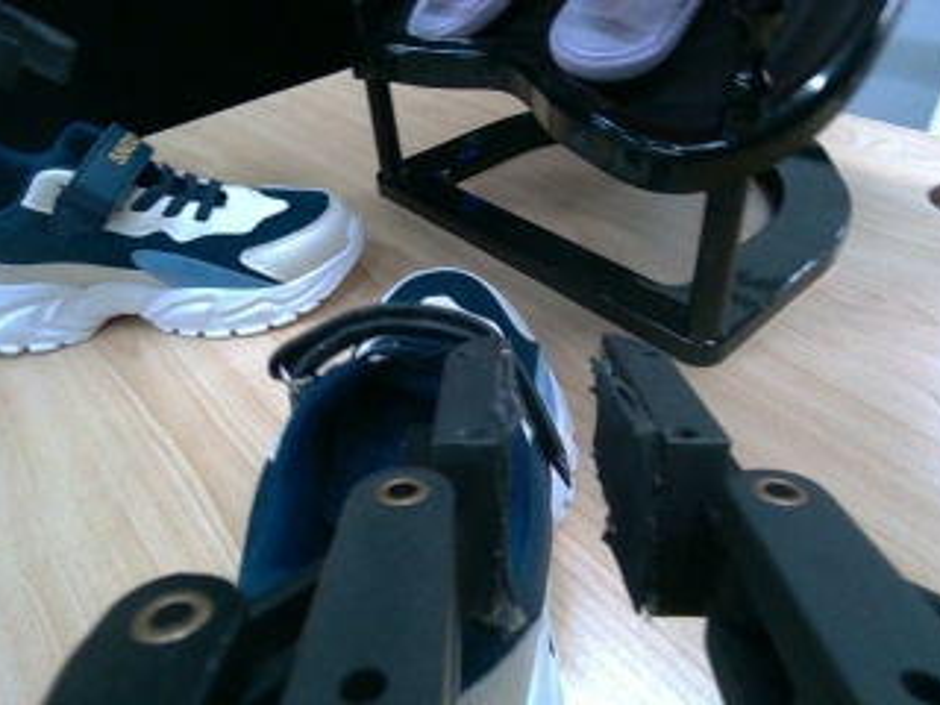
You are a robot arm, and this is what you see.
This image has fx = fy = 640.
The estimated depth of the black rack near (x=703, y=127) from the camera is 232 millimeters.
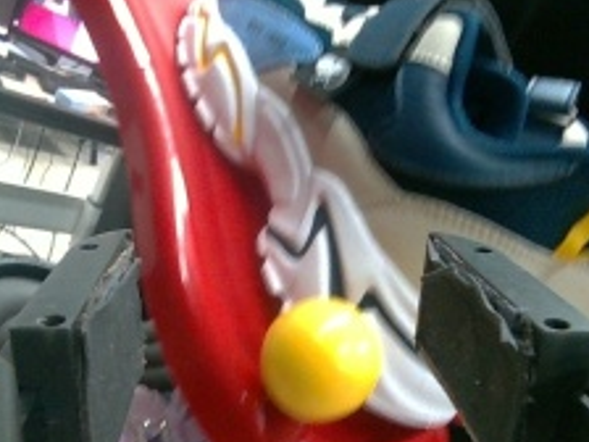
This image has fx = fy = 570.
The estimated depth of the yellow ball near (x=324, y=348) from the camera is 141 millimeters.
